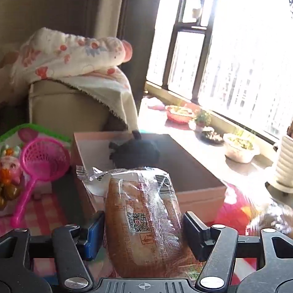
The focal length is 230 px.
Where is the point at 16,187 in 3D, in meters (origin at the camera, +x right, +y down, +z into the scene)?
(-0.193, 0.059, 0.300)

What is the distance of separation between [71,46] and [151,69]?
3.364m

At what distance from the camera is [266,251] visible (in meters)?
0.070

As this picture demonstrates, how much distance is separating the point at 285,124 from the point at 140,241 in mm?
2304

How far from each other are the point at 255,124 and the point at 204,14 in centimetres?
148.3

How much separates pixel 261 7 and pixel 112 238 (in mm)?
2661

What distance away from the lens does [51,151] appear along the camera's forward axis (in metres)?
0.369

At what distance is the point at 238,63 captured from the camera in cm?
233.3

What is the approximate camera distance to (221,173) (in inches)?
66.04

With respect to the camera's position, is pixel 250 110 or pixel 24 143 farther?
pixel 250 110

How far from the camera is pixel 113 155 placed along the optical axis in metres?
0.390

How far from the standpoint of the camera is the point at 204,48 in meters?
2.624

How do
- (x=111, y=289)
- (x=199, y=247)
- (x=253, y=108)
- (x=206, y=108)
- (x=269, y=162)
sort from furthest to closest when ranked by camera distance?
(x=206, y=108)
(x=253, y=108)
(x=269, y=162)
(x=199, y=247)
(x=111, y=289)

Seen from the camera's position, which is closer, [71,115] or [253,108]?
[71,115]

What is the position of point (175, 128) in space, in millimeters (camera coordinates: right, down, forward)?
(297, -184, 2376)

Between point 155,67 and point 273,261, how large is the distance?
377.9 centimetres

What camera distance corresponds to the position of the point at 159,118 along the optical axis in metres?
2.583

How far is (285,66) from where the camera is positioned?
6.082ft

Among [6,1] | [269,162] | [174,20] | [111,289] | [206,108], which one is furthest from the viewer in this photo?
[174,20]

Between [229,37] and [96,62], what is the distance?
7.814 ft

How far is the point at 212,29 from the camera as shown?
2472 mm

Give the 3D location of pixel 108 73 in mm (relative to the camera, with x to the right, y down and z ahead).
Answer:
(-103, -200, 599)

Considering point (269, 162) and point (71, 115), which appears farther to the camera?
point (269, 162)
